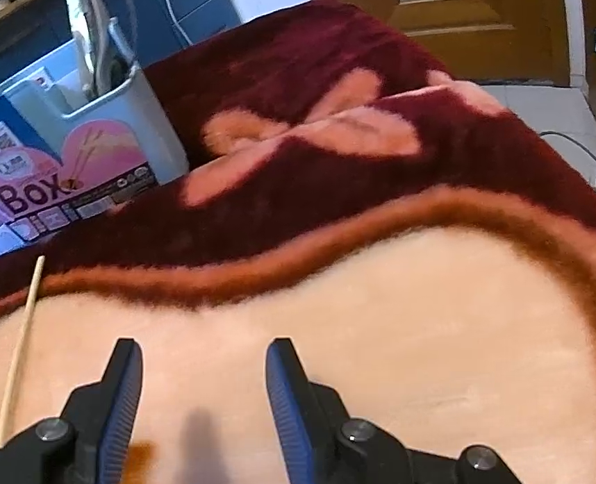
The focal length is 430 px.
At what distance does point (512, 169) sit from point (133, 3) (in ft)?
3.653

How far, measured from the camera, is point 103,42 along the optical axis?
0.767 ft

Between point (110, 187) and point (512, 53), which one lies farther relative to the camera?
point (512, 53)

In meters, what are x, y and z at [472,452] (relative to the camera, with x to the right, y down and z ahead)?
(0.039, 0.043, 0.077)

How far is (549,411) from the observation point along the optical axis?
4.13 inches

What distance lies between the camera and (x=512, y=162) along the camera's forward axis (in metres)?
0.182

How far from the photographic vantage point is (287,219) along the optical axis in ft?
0.667

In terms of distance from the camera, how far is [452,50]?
49.52 inches

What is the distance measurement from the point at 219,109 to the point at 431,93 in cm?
16.7

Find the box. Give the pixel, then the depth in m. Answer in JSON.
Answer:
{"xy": [47, 163], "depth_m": 0.231}

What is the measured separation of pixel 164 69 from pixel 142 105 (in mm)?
264

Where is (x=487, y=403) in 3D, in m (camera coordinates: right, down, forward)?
(0.060, 0.047, 0.114)

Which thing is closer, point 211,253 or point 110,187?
point 211,253

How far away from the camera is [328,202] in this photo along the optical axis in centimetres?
20.2

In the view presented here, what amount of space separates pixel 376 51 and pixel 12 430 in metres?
0.347

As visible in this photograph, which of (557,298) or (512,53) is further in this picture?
(512,53)

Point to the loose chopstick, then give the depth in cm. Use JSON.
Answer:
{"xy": [19, 351], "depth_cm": 18.8}

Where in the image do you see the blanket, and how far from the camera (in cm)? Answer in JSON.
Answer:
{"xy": [408, 316], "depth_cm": 14.6}

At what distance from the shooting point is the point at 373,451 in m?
0.076

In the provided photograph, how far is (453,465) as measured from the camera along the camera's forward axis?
78 mm
